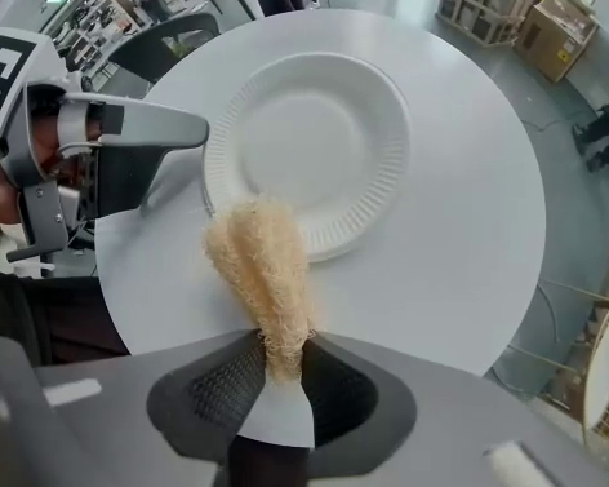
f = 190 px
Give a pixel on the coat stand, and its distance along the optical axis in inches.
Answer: There isn't a coat stand in this view.
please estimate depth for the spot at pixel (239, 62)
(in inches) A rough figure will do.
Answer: 7 inches.
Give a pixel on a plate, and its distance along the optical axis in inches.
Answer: (318, 141), 6 inches
